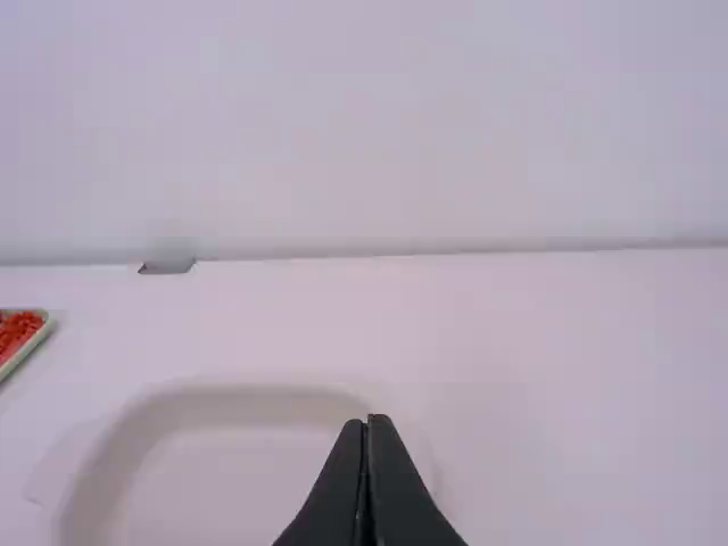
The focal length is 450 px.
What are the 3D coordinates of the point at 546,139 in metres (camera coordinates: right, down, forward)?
(0.214, -0.165, 0.526)

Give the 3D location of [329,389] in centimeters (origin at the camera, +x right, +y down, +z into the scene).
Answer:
(-2.9, 8.9, 35.7)

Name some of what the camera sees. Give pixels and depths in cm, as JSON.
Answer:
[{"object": "white dish", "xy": [206, 445], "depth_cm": 32.7}]

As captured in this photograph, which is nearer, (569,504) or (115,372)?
(569,504)

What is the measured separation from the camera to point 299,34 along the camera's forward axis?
1.534 ft

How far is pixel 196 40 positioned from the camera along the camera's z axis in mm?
469

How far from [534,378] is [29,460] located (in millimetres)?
393

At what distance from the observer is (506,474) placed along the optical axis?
300 mm

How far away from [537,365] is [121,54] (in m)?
0.53

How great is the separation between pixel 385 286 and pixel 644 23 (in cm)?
39.4

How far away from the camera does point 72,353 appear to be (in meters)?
0.42

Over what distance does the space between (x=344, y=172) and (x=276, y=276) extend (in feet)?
0.49

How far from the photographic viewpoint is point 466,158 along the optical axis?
536 mm

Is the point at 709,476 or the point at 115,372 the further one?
the point at 115,372

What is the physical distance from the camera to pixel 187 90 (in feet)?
1.62

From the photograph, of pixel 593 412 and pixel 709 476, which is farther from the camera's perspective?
pixel 593 412

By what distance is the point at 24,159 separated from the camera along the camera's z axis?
52.8 cm

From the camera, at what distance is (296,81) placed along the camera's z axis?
1.606 feet
